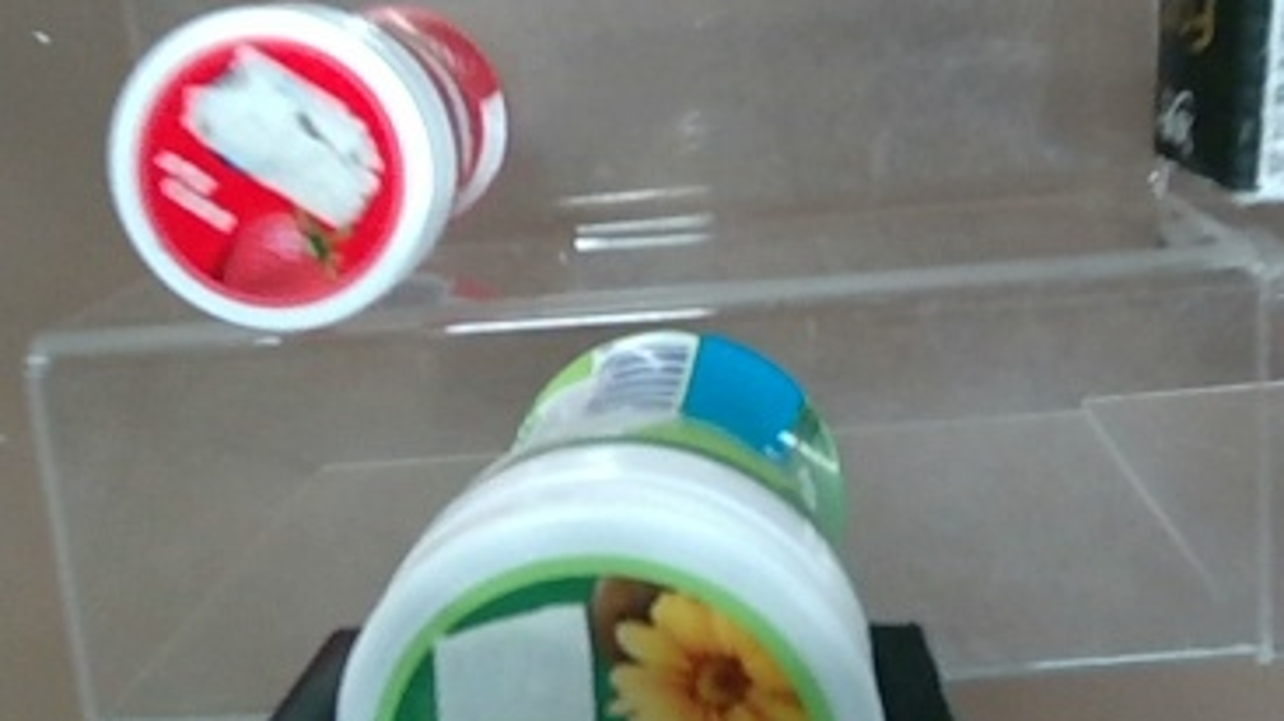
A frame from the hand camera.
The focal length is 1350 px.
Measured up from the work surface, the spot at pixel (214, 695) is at 14.9 cm.
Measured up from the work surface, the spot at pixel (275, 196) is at 17.2 cm.
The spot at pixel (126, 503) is 15.0 cm above the work surface.
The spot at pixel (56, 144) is 0.0 cm above the work surface.
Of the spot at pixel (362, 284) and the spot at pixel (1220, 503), the spot at pixel (362, 284) is higher.
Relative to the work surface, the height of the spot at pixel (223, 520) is 14.9 cm.
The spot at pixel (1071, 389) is 14.5 cm above the work surface.
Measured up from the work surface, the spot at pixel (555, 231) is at 0.0 cm.
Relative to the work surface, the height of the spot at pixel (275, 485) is 14.8 cm.
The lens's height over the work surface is 39.1 cm.
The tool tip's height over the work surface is 24.7 cm.
